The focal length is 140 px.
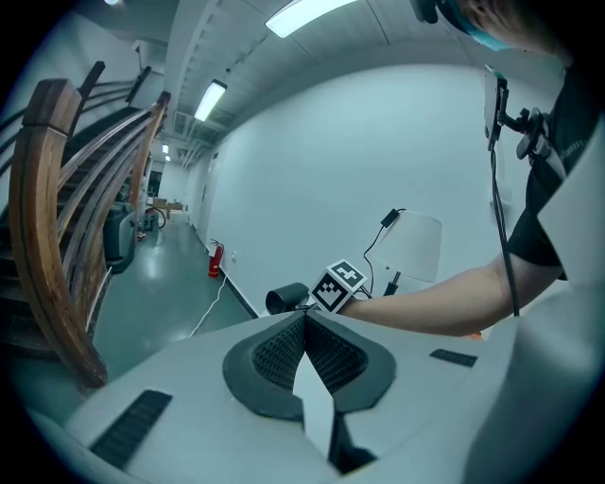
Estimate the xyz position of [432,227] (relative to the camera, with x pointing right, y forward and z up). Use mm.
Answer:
(354, 310, 41)

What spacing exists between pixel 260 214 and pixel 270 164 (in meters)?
0.441

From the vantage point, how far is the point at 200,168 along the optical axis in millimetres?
3192

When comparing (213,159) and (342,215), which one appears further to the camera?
(213,159)

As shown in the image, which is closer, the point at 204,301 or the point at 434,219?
the point at 434,219

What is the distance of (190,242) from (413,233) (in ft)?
10.668

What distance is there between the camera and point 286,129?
1.025 meters

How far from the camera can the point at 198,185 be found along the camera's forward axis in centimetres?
316.6

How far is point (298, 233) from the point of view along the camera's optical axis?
0.900 metres

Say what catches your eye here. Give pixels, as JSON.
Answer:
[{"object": "forearm", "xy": [444, 305]}]

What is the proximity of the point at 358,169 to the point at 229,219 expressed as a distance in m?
1.518

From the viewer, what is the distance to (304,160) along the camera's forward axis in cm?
88.8

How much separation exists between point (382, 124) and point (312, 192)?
551 mm

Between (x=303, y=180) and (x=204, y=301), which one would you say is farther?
(x=204, y=301)

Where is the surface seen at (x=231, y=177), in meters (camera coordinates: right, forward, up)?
(-0.965, 1.677, 0.868)

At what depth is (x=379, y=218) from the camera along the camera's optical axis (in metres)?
0.590

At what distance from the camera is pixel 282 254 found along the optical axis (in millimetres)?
986

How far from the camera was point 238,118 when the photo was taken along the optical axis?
1.833 meters
